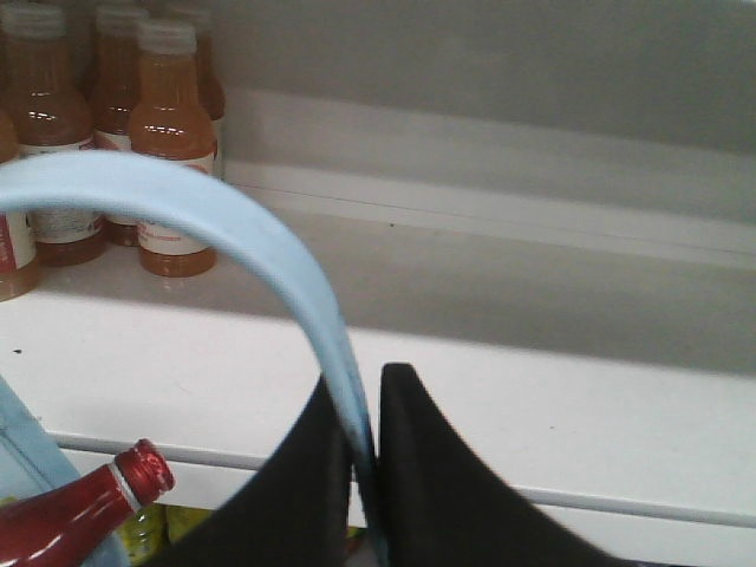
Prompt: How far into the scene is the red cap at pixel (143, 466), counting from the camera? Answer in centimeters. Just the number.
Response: 22.1

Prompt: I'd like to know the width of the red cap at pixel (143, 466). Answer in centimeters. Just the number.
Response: 1.6

